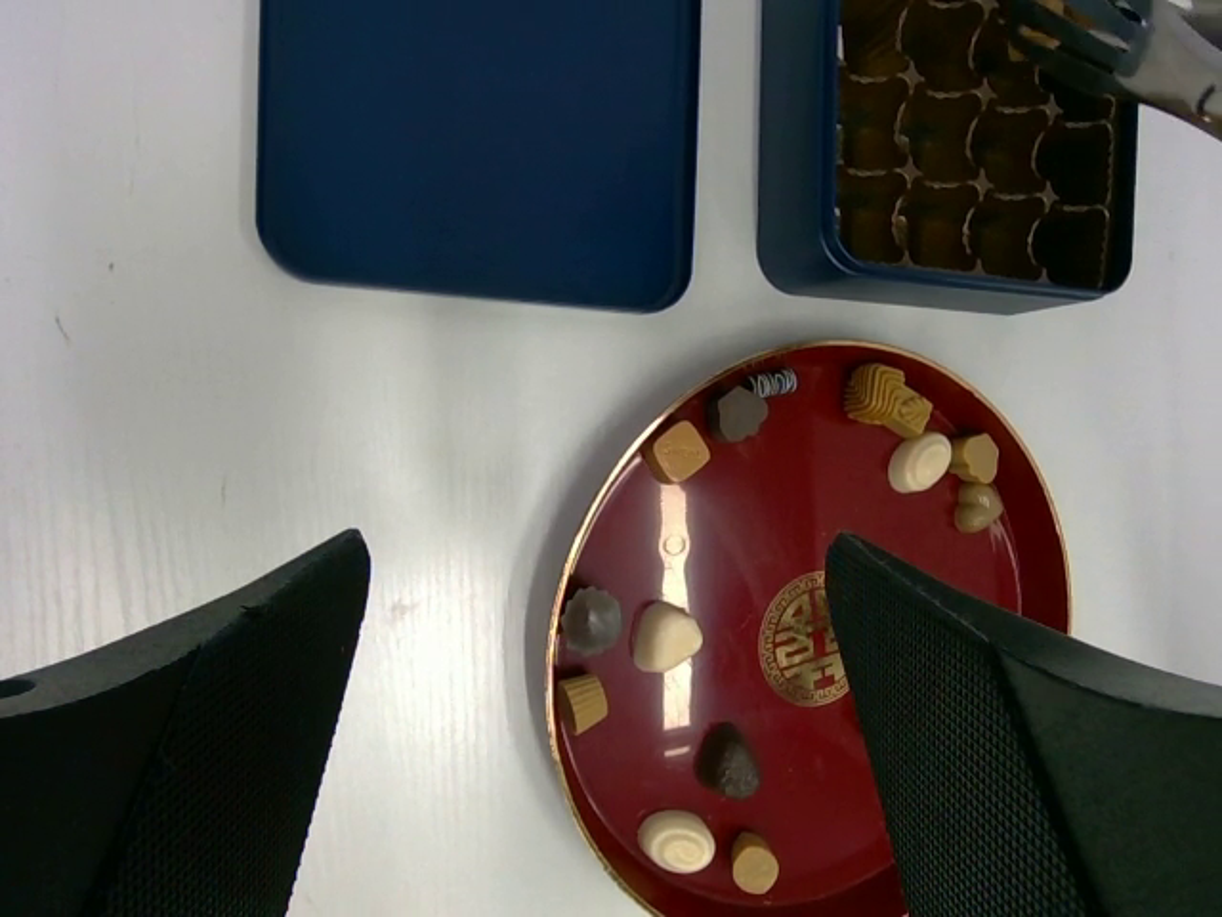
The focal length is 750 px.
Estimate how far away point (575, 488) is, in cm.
34.5
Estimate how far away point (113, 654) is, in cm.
8.8
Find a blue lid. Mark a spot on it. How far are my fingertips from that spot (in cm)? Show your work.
Where the fingertips would meet: at (596, 554), depth ~ 14.9 cm
Blue lid: at (468, 148), depth ~ 32.4 cm
Forward = object depth - fingertip depth = 32.4 - 14.9 = 17.5 cm
Right of the fingertips ~ -5.9 cm
Down from the fingertips ~ -15.5 cm
Straight-line distance = sqrt(forward**2 + right**2 + down**2) = sqrt(17.5**2 + (-5.9)**2 + (-15.5)**2) = 24.1 cm
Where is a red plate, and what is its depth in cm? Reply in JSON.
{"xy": [728, 543], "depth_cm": 36.8}
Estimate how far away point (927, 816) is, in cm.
10.5
